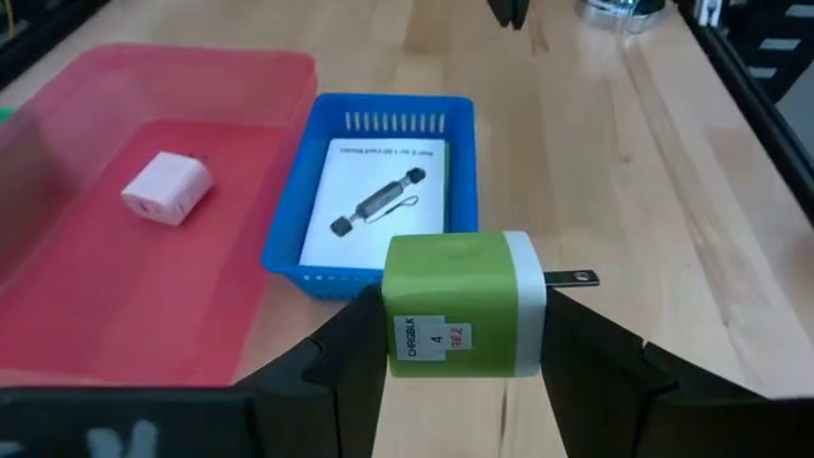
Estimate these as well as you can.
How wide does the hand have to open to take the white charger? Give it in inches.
2.2
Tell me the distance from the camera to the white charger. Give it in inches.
11.0
